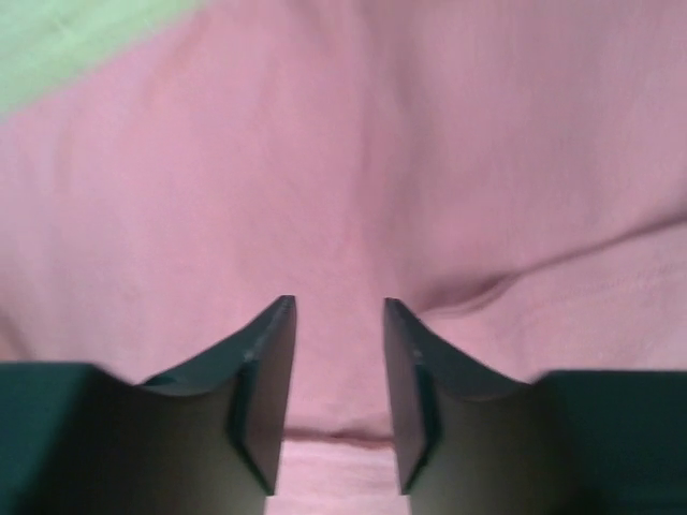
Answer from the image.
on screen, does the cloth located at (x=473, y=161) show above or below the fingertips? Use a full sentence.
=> The cloth located at (x=473, y=161) appears above the fingertips in the 2D image.
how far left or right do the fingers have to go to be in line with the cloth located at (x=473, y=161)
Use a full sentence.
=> The sideways correction needed to align the end effector with the cloth located at (x=473, y=161) is 6 centimeters right.
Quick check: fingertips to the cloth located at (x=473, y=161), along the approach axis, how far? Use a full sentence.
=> In the gripper's forward direction, the gap from the tips to the cloth located at (x=473, y=161) measures 8 centimeters.
